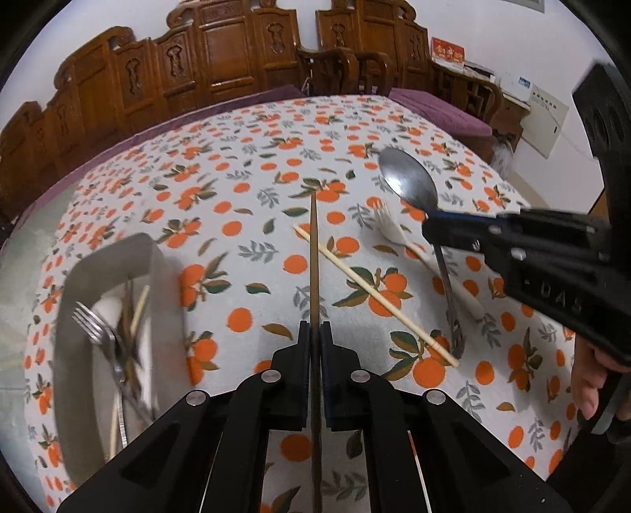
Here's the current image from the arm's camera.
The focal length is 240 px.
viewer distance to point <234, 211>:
25 centimeters
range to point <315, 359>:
12 centimeters
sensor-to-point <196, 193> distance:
28 centimeters
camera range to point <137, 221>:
25 centimeters
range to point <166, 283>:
16 centimeters
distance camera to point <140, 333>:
17 centimeters
